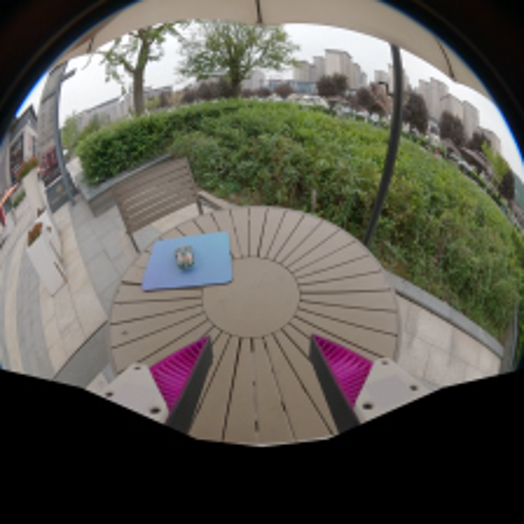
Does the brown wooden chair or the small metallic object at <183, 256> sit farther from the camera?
the brown wooden chair

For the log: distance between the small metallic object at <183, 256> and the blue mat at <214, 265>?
0.090 metres

